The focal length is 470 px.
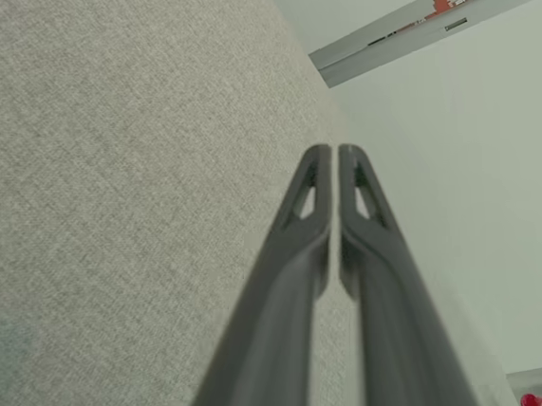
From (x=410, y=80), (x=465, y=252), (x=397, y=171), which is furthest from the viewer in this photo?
(x=465, y=252)

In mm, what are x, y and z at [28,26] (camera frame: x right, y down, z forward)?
(-97, -71, 186)

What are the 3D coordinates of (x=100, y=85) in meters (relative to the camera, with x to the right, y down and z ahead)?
(-0.074, -0.052, 0.207)

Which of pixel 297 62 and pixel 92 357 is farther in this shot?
pixel 297 62

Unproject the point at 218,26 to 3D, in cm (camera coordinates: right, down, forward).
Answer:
(-3.4, -11.7, 29.7)

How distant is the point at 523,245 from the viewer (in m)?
0.933

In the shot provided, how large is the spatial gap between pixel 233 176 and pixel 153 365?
4.13 inches

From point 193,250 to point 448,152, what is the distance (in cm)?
71.1

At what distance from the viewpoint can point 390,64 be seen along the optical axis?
741mm

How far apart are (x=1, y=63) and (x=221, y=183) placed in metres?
0.115

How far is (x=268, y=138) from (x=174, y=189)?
0.096 metres

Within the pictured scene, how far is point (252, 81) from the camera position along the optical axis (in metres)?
0.309

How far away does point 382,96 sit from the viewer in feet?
2.565

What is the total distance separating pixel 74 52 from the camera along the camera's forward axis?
200 millimetres

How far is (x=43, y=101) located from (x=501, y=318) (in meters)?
1.147

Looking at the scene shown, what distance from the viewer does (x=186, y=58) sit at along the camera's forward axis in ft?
0.848

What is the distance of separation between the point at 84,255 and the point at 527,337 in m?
1.202

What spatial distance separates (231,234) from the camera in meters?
0.248

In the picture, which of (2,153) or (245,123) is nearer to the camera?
(2,153)

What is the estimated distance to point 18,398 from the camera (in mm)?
157

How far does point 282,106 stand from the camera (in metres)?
0.332

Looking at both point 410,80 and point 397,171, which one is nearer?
point 410,80

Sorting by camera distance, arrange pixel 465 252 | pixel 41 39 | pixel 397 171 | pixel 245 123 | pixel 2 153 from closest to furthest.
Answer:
1. pixel 2 153
2. pixel 41 39
3. pixel 245 123
4. pixel 397 171
5. pixel 465 252
